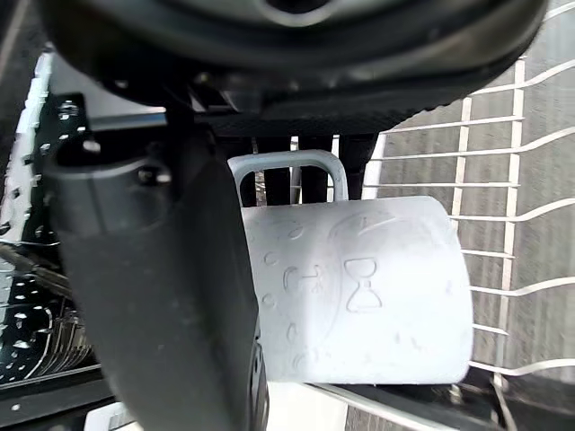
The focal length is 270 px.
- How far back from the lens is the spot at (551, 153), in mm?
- About 188 millimeters
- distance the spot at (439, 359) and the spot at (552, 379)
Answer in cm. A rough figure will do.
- About 13 centimeters
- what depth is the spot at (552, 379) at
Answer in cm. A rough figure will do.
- About 14 centimeters
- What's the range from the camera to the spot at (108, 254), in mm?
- About 44 millimeters
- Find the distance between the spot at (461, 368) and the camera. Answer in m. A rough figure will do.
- About 0.08 meters
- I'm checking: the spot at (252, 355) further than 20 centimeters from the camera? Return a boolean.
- False
